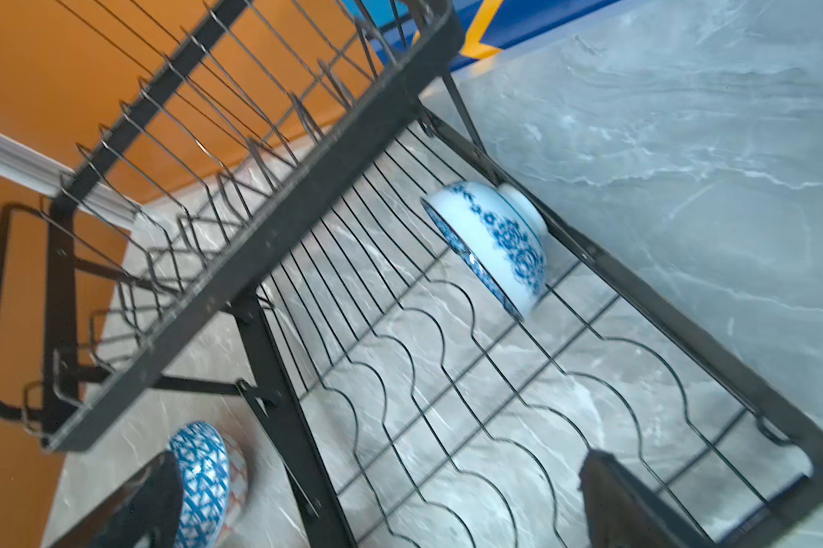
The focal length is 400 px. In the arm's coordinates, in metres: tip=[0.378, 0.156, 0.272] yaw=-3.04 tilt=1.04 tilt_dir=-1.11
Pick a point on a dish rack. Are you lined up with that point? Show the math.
Dish rack: at (431, 411)
Going straight down, the gripper lands at: (557, 464)
Offset right in the picture ≈ -0.097 m
Offset up in the picture ≈ 0.039 m
Picture right, in the arm's axes = (cos(yaw), sin(yaw)) = (cos(-3.04), sin(-3.04)) = (-0.995, -0.101)
Picture up, in the arm's axes = (-sin(yaw), cos(yaw)) = (0.101, -0.995)
Move = offset right × picture right + offset up × picture up = -0.097 × (-0.995, -0.101) + 0.039 × (0.101, -0.995) = (0.100, -0.029) m
Goal = tip + move = (0.378, 0.156) + (0.100, -0.029) = (0.478, 0.127) m
Length of the move = √(0.100² + (-0.029)²) = 0.104 m
Lined up (within 0.02 m)? 0.104 ≥ 0.02, so no
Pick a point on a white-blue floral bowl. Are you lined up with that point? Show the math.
White-blue floral bowl: at (491, 224)
Going straight down, the gripper lands at: (557, 464)
Offset right in the picture ≈ 0.003 m
Offset up in the picture ≈ 0.130 m
Picture right, in the arm's axes = (cos(yaw), sin(yaw)) = (cos(-3.04), sin(-3.04)) = (-0.995, -0.101)
Picture up, in the arm's axes = (-sin(yaw), cos(yaw)) = (0.101, -0.995)
Move = offset right × picture right + offset up × picture up = 0.003 × (-0.995, -0.101) + 0.130 × (0.101, -0.995) = (0.010, -0.130) m
Goal = tip + move = (0.378, 0.156) + (0.010, -0.130) = (0.388, 0.026) m
Length of the move = √(0.010² + (-0.130)²) = 0.130 m
Lined up (within 0.02 m)? 0.130 ≥ 0.02, so no
